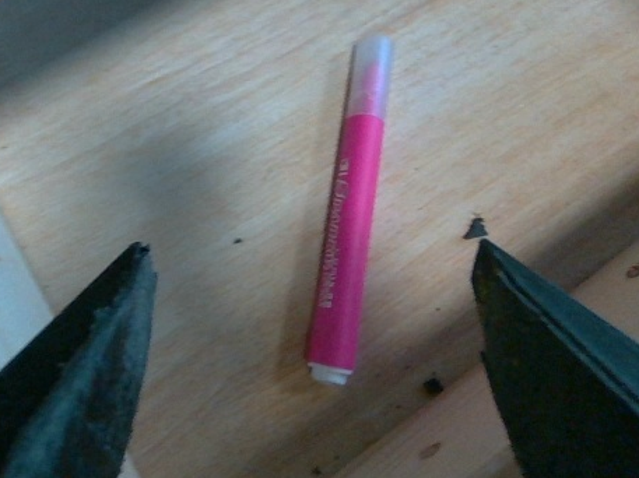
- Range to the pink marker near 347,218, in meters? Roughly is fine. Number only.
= 0.20
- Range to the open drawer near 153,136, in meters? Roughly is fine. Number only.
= 0.22
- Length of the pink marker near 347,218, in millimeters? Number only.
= 136
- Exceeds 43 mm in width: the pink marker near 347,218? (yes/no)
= No
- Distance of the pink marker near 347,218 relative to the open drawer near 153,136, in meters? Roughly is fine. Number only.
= 0.08
